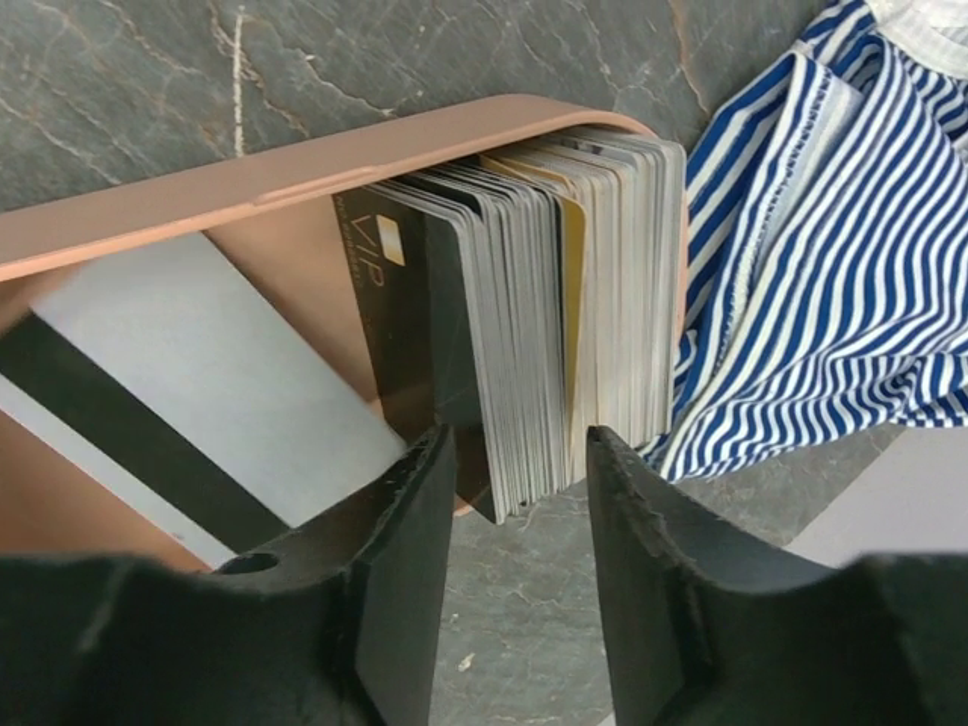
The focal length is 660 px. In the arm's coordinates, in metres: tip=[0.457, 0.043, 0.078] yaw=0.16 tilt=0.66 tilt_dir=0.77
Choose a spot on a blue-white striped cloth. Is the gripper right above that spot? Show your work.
Blue-white striped cloth: at (870, 318)
Spot straight below the gripper: (499, 420)
Gap right in the picture ≈ 0.169 m
Gap up in the picture ≈ -0.020 m (as if seen from straight overhead; perspective puts the point's pixel above the landing spot)
Picture right, in the arm's axes = (cos(yaw), sin(yaw)) = (cos(0.16), sin(0.16)) = (0.987, 0.159)
Picture up, in the arm's axes = (-sin(yaw), cos(yaw)) = (-0.159, 0.987)
Move = gap right × picture right + gap up × picture up = 0.169 × (0.987, 0.159) + (-0.020) × (-0.159, 0.987) = (0.170, 0.007) m
Goal = tip + move = (0.457, 0.043) + (0.170, 0.007) = (0.627, 0.050) m
Length of the move = √(0.170² + 0.007²) = 0.170 m
Lined up (within 0.02 m)? 0.170 ≥ 0.02, so no
